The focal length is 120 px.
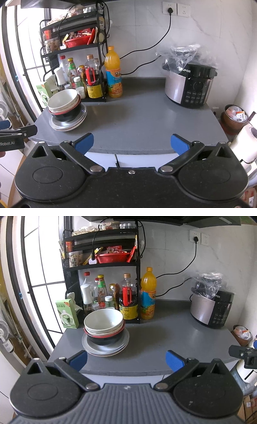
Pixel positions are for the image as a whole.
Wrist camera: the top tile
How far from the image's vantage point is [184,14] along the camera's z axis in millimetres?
507

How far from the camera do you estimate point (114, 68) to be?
58.2 cm

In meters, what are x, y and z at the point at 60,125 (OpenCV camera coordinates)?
(-0.320, 0.086, 0.460)

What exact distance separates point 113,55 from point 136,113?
1.023 ft

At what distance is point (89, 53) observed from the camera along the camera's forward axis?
0.690 meters

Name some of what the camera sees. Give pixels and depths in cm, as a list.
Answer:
- steel-and-black cooker (187, 86): 49.4 cm

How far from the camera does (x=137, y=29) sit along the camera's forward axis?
60.1cm

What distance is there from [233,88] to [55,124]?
1.354 meters

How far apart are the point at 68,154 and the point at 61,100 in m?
0.545

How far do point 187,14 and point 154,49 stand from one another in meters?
0.331

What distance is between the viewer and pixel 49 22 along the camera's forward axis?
1.484 feet

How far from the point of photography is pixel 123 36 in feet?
2.062

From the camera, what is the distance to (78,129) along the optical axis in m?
0.502

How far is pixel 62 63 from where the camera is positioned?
0.660 meters

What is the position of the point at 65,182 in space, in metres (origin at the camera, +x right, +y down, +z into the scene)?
(-0.031, 0.035, 0.041)

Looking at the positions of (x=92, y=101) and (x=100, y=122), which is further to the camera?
(x=92, y=101)

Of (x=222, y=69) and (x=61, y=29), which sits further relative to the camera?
(x=222, y=69)

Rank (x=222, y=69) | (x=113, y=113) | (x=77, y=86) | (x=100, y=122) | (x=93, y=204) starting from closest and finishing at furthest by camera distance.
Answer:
(x=93, y=204)
(x=100, y=122)
(x=113, y=113)
(x=77, y=86)
(x=222, y=69)
